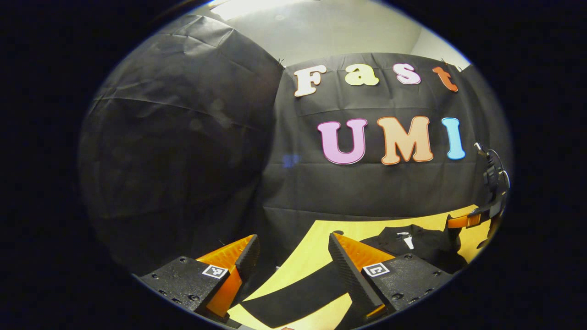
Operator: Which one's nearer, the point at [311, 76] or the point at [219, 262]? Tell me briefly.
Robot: It's the point at [219, 262].
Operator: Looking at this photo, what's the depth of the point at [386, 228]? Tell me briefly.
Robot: 44.9 cm.
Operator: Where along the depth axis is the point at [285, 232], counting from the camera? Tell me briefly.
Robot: Estimated at 96.2 cm.
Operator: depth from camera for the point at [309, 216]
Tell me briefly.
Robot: The depth is 92.7 cm.
